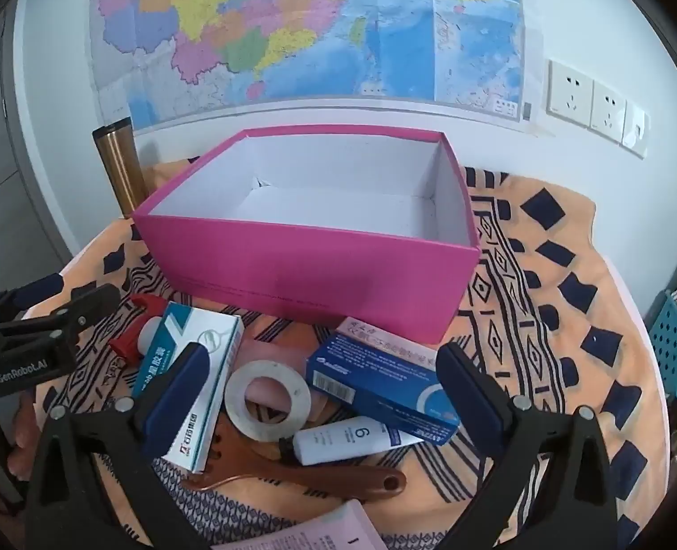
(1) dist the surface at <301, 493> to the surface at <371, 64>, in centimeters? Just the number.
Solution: 47.2
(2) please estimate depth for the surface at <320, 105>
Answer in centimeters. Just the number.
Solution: 36.1
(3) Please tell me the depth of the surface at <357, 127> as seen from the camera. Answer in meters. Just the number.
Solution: 0.330
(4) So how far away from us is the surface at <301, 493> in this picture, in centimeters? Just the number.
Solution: 13.8
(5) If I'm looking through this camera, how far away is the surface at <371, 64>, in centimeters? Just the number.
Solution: 30.1
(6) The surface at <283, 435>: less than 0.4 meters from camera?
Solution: yes
